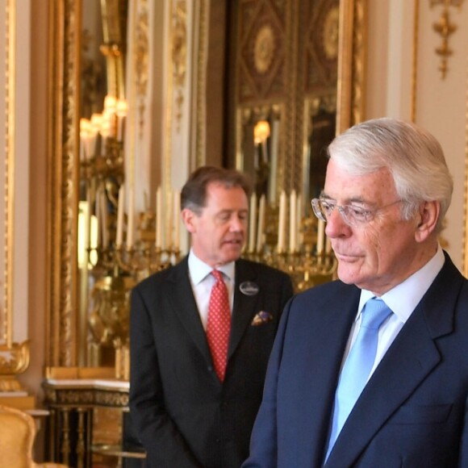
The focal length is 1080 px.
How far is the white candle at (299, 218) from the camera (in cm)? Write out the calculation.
Edges: (299, 193), (299, 249)
Physical span ≈ 26.5 cm
Span in the image = 249 − 193 = 56 px
Distance = focal length × physical span / span in the image = 1080 × 26.5 / 56 = 511.1 cm
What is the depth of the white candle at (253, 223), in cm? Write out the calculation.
Edges: (254, 193), (251, 253)
Physical span ≈ 28.7 cm
Span in the image = √((254 − 251)² + (253 − 193)²) = 60 px
Distance = focal length × physical span / span in the image = 1080 × 28.7 / 60 = 516.6 cm
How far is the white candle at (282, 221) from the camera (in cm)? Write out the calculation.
Edges: (283, 190), (281, 252)
Physical span ≈ 29.0 cm
Span in the image = √((283 − 281)² + (252 − 190)²) = 62 px
Distance = focal length × physical span / span in the image = 1080 × 29.0 / 62 = 505.2 cm
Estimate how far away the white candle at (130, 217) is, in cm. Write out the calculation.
Edges: (132, 185), (129, 249)
Physical span ≈ 28.7 cm
Span in the image = √((132 − 129)² + (249 − 185)²) = 64 px
Distance = focal length × physical span / span in the image = 1080 × 28.7 / 64 = 484.3 cm
